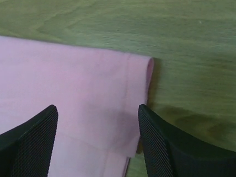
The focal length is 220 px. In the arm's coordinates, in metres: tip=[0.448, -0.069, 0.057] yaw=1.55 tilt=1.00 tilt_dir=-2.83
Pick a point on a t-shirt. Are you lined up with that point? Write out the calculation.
T-shirt: pixel (10, 71)
Spot straight below the gripper: (118, 106)
Offset right in the image ≈ -0.132 m
Offset up in the image ≈ 0.035 m
Image right, in the arm's axes = (cos(yaw), sin(yaw)) = (cos(1.55), sin(1.55)) = (0.021, 1.000)
Image up, in the arm's axes = (-sin(yaw), cos(yaw)) = (-1.000, 0.021)
Move = offset right · image right + offset up · image up = -0.132 · (0.021, 1.000) + 0.035 · (-1.000, 0.021) = (-0.038, -0.131) m
Target = tip + move = (0.448, -0.069) + (-0.038, -0.131) = (0.410, -0.200) m
Distance to move = √((-0.038)² + (-0.131)²) = 0.136 m
Lined up (within 0.02 m)? 0.136 ≥ 0.02, so no
